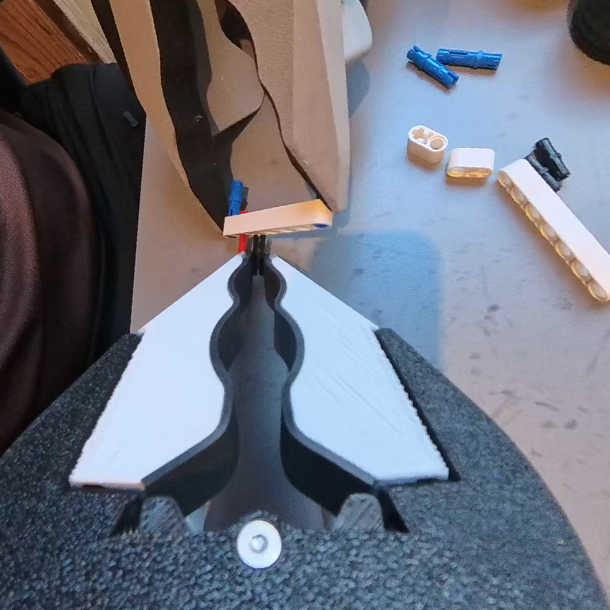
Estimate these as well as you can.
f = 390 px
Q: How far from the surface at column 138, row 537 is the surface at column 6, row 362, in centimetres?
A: Just about 21.5 cm.
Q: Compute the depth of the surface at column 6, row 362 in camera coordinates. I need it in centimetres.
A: 20.5 cm, roughly.
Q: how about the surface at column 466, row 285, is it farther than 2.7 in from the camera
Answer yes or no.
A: Yes.
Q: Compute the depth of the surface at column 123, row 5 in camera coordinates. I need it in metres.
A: 0.129 m.
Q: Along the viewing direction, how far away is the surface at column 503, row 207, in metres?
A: I'd say 0.149 m.
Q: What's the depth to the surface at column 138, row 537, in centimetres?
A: Its depth is about 5.1 cm.
